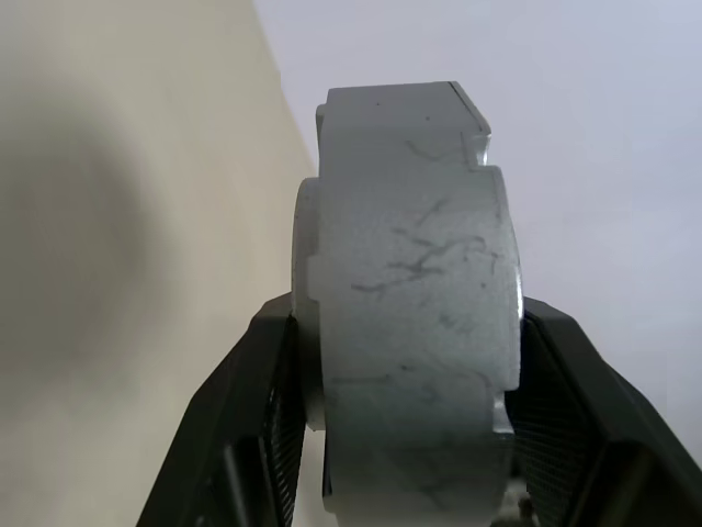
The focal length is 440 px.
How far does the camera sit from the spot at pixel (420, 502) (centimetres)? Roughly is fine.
7cm
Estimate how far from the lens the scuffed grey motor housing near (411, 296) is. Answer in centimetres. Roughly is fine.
7cm
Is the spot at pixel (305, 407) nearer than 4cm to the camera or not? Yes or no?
no
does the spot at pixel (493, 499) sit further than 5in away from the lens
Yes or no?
no
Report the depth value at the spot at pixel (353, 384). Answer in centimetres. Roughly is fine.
7cm
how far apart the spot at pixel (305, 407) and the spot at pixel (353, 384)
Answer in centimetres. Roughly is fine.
2cm
